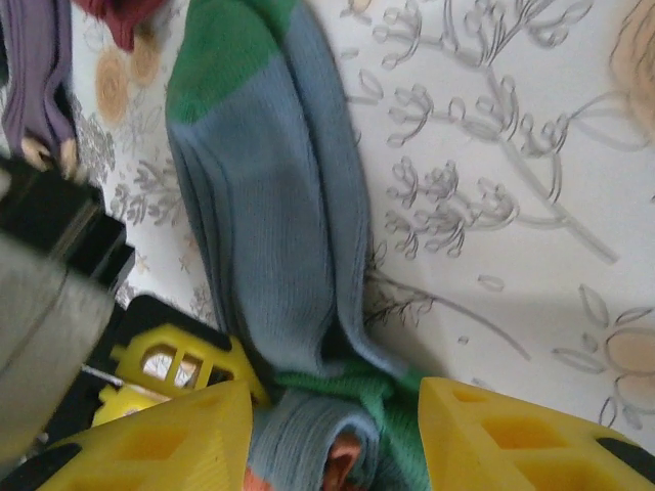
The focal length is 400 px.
finger-to-purple sock seen at (x=36, y=72) gap ... 0.302 m
offset from gripper axis to the blue-grey sock seen at (x=276, y=184) ... left: 0.019 m / up: 0.032 m
the blue-grey sock seen at (x=276, y=184) distance from lens ... 0.140 m
